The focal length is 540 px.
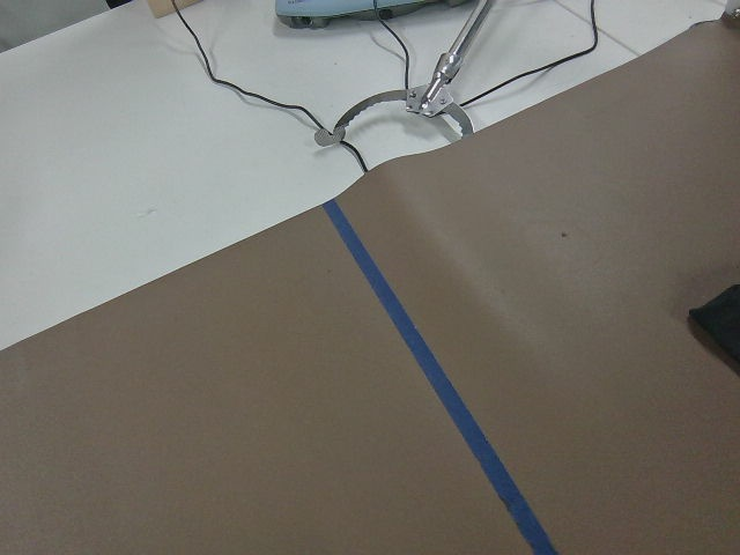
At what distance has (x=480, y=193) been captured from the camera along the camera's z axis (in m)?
0.380

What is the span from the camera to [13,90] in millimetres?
760

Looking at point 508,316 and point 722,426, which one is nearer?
point 722,426

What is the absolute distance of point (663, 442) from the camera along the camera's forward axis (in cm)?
26.8

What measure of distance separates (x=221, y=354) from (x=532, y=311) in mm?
193

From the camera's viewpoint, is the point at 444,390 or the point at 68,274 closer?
the point at 444,390

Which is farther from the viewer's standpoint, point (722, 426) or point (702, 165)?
point (702, 165)

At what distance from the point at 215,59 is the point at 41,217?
12.10 inches

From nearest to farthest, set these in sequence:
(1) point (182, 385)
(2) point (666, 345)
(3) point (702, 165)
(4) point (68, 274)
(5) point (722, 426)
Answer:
(5) point (722, 426)
(2) point (666, 345)
(1) point (182, 385)
(3) point (702, 165)
(4) point (68, 274)

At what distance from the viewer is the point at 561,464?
270mm

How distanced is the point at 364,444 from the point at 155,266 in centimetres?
33.1

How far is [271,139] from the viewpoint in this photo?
2.017 ft

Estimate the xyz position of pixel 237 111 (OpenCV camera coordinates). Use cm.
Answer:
(-16.2, -20.6, 65.5)

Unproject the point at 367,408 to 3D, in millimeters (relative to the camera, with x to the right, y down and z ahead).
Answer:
(-2, 72, 303)

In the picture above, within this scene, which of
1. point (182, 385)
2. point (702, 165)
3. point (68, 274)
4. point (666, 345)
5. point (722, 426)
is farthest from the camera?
point (68, 274)

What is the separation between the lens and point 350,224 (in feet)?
1.252

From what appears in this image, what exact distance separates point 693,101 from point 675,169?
7.4 centimetres

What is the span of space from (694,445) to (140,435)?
0.300 metres

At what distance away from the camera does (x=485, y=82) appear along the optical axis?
24.31 inches

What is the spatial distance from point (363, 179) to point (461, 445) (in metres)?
0.208

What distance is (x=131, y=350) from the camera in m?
0.351

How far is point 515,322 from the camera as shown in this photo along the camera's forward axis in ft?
1.046

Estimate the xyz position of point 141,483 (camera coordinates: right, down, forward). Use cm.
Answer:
(-12.8, 11.3, 30.0)
